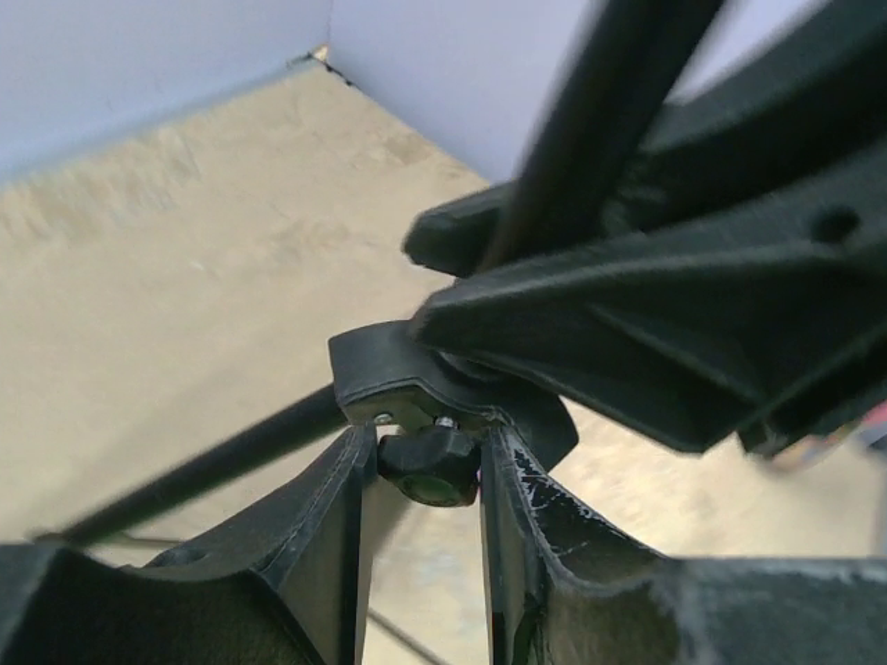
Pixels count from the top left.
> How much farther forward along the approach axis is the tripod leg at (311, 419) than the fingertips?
1.1 centimeters
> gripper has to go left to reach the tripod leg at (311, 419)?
yep
